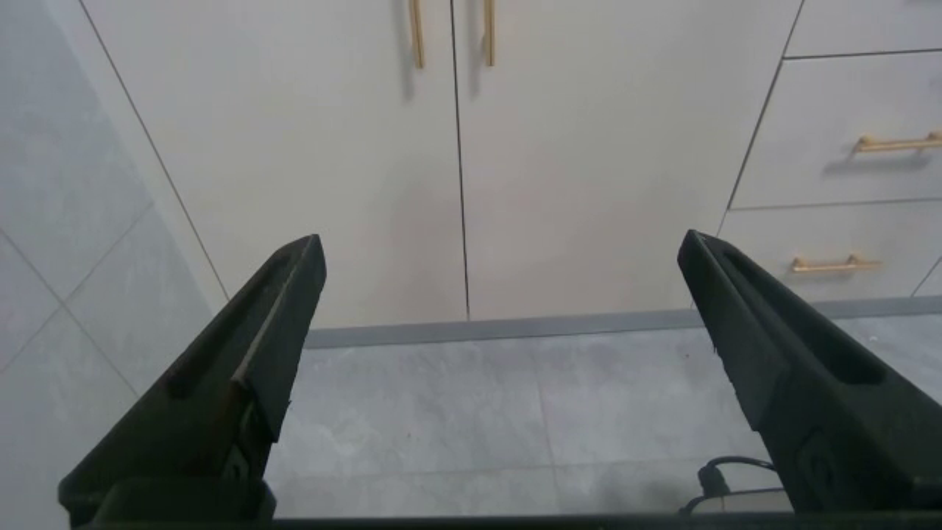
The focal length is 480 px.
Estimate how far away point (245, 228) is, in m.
0.72
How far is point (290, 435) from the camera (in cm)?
85.0
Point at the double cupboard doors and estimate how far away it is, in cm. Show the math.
Location: (590, 162)
Edge pixels: (164, 163), (741, 163)
Size in the image = 741 - 164 = 577 px
True size ≈ 81.1 cm
Depth = focal length × true size / size in the image = 480 × 81.1 / 577 = 67.5 cm
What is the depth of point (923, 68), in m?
0.62
